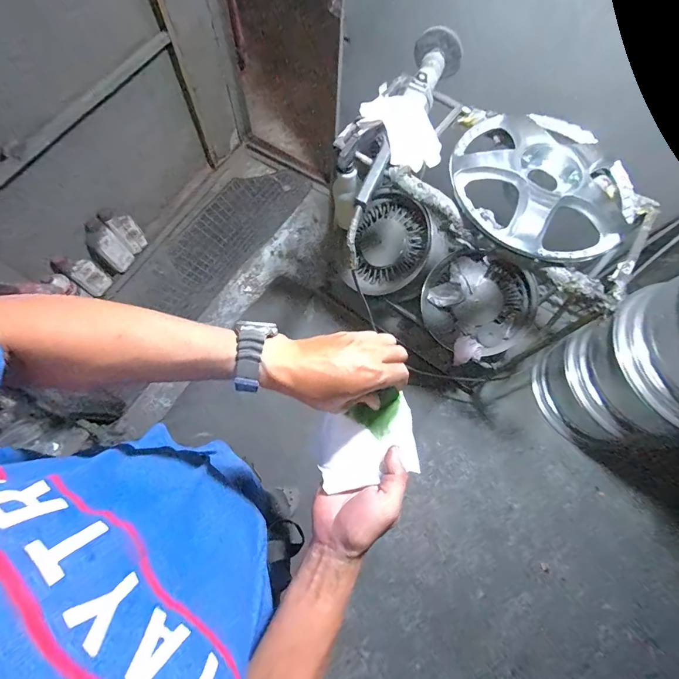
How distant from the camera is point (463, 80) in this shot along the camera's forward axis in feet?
3.459

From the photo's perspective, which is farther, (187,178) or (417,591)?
(187,178)

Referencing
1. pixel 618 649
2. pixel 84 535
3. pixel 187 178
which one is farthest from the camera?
pixel 187 178

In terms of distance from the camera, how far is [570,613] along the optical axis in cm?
113.4

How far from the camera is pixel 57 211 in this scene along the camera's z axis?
1.101m

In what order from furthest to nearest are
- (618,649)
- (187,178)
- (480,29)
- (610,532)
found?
1. (187,178)
2. (610,532)
3. (618,649)
4. (480,29)

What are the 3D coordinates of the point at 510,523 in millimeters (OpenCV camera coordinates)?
(586, 632, 1211)

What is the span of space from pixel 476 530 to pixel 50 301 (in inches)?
52.04

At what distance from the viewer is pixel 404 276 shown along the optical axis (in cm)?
121.9

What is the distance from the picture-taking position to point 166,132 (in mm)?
1357

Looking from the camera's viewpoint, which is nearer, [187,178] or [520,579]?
[520,579]

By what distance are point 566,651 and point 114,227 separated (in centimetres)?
206.4

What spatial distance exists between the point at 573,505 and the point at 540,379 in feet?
1.498

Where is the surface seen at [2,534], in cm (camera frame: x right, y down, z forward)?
(-17.1, 9.9, 17.9)

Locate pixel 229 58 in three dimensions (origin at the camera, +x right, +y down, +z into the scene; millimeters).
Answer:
(-448, -1143, 1439)

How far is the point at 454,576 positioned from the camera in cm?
115.2

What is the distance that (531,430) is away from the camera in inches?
52.26

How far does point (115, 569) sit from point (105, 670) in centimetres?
5.0

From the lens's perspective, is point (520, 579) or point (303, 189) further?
point (303, 189)

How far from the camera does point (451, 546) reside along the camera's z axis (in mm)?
1177

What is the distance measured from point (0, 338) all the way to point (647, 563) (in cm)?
174.6

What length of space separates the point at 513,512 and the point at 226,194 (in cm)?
173.3

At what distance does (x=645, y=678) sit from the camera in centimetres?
104.5
